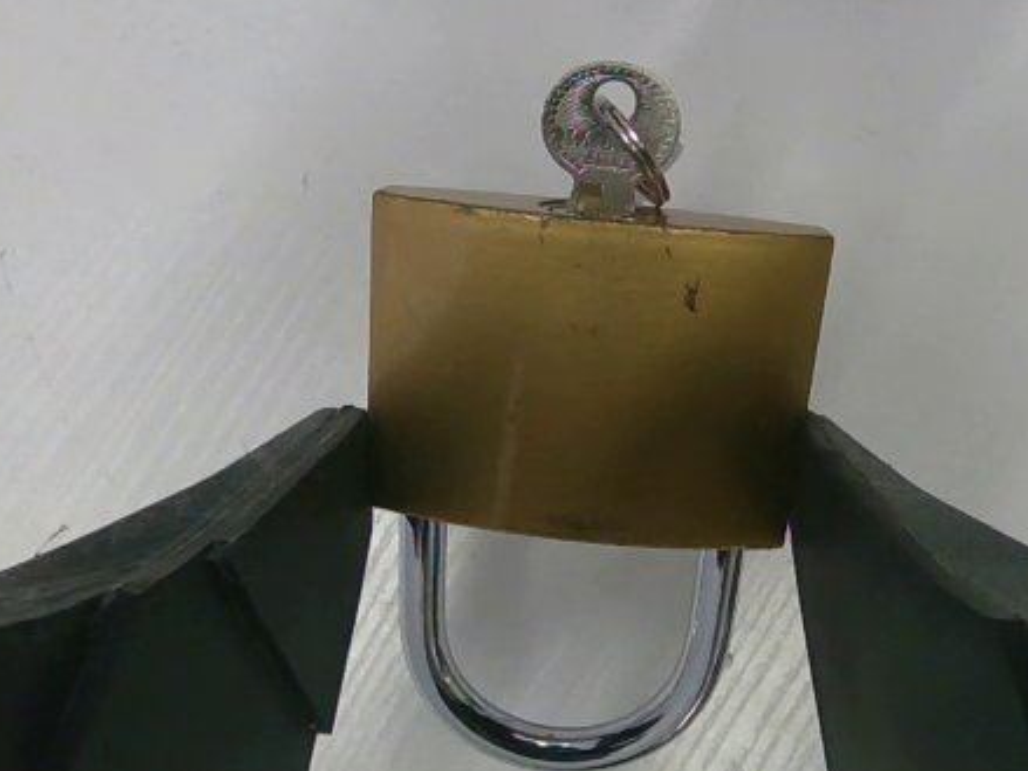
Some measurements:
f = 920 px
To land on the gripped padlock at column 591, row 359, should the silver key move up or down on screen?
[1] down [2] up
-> 1
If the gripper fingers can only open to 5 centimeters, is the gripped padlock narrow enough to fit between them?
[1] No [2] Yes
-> 1
